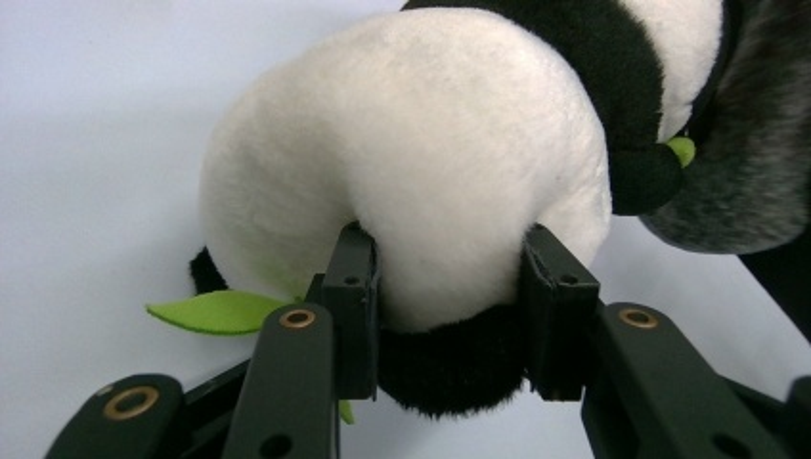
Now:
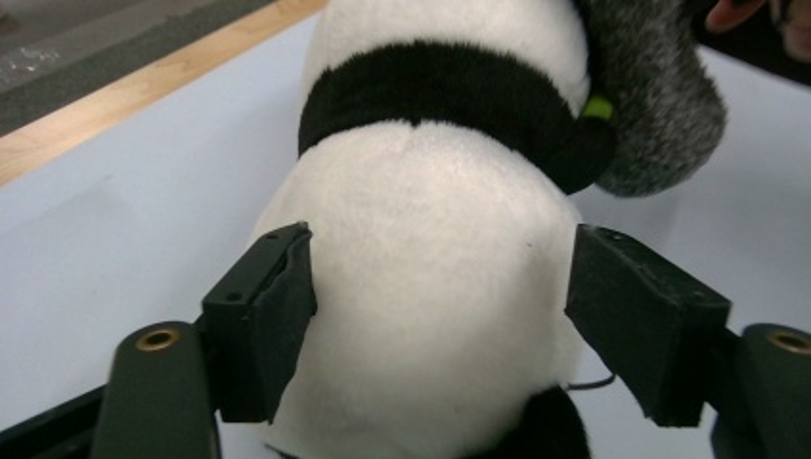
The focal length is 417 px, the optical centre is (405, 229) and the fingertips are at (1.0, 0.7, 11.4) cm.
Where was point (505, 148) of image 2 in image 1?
[587, 94]
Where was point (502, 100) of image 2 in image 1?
[611, 61]
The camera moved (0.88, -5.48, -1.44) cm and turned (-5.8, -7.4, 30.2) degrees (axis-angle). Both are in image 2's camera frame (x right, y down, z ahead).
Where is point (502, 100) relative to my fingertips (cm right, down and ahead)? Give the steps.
Same point in image 1: (611, 61)
Lens distortion: small
With the camera's turn undone = (611, 61) rotated by (5.8, 7.4, -30.2) degrees = (553, -109)
Shift in y = -109 - 100 = -209 px
Pixels from centre = -109 - 229 = -338 px
Depth = (focal length * move down - pixels from centre * move ahead) / shift = (417 * (-5.48) - (-338) * (-1.44)) / (-209) = (-2285.16 - 486.72) / (-209) = -2771.88 / (-209) = 13.3 cm
Right of the camera = (x - centre x) * depth / focal length = (502 - 405) * 13.3 / 417 = 3.1 cm
Down from the camera = (y - centre y) * depth / focal length = (100 - 229) * 13.3 / 417 = -4.1 cm
From the fingertips = (right, down, depth) - fingertips = (3.1, -4.1, 13.3) - (1.0, 0.7, 11.4) = (2.1, -4.8, 1.9) cm
Between the fingers? no
